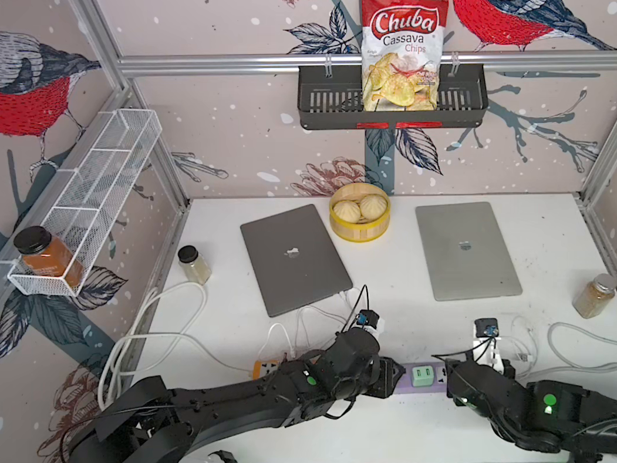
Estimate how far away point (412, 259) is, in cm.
108.7
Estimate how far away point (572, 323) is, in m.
0.974
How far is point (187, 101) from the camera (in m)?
1.044
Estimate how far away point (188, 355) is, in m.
0.929
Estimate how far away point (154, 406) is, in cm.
45.0
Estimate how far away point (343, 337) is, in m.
0.645
